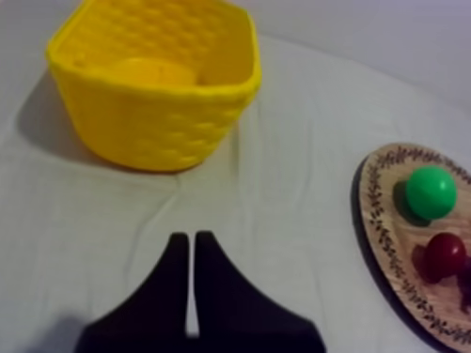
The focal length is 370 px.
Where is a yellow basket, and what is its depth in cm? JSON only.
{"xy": [152, 58], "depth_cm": 46.9}
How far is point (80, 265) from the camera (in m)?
0.277
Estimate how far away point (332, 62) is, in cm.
60.0
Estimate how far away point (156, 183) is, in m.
0.351
